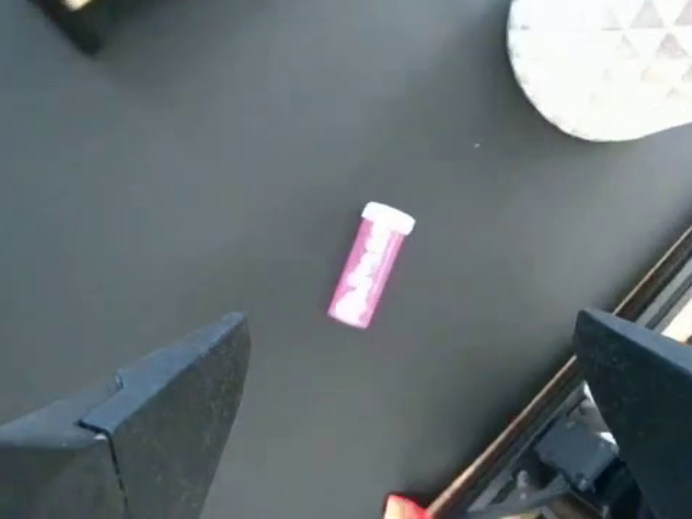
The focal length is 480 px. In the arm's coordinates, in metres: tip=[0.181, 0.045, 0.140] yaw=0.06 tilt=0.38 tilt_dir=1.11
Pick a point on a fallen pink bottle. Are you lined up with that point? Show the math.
Fallen pink bottle: pixel (369, 265)
Going straight down, the gripper lands at: (348, 286)
Error right in the image ≈ 0.011 m
Error up in the image ≈ 0.011 m
Image right, in the arm's axes = (cos(yaw), sin(yaw)) = (cos(0.06), sin(0.06)) = (0.998, 0.060)
Image up, in the arm's axes = (-sin(yaw), cos(yaw)) = (-0.060, 0.998)
Move = error right × image right + error up × image up = 0.011 × (0.998, 0.060) + 0.011 × (-0.060, 0.998) = (0.010, 0.012) m
New position = tip + move = (0.181, 0.045) + (0.010, 0.012) = (0.191, 0.057) m
Distance to move = √(0.010² + 0.012²) = 0.016 m
Lined up (within 0.02 m)? 0.016 < 0.02, so yes
